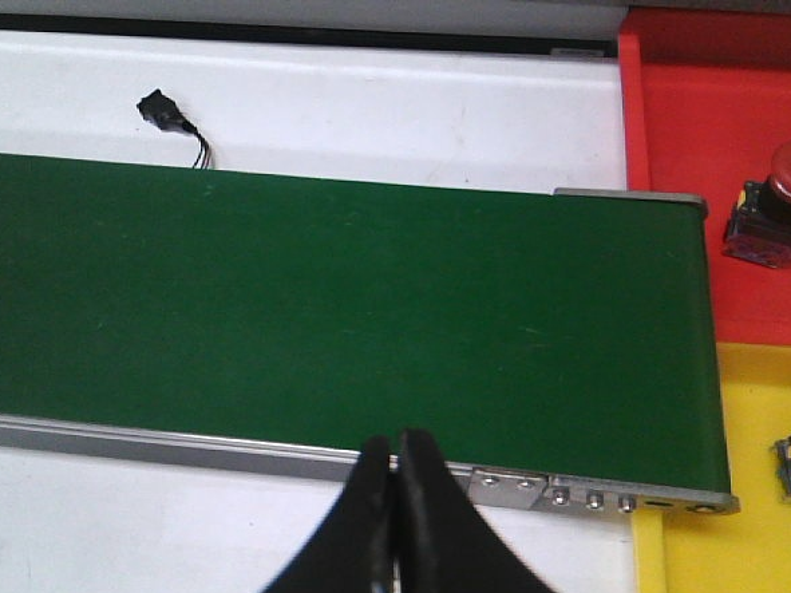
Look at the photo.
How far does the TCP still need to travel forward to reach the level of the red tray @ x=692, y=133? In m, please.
About 0.364 m.

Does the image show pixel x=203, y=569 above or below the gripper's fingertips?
Below.

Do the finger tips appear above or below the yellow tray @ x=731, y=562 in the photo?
Above.

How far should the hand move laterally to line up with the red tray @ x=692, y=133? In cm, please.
Right 19.6 cm.

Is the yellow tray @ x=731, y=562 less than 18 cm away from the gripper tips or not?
Nope.

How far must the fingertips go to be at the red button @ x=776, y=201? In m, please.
About 0.327 m.

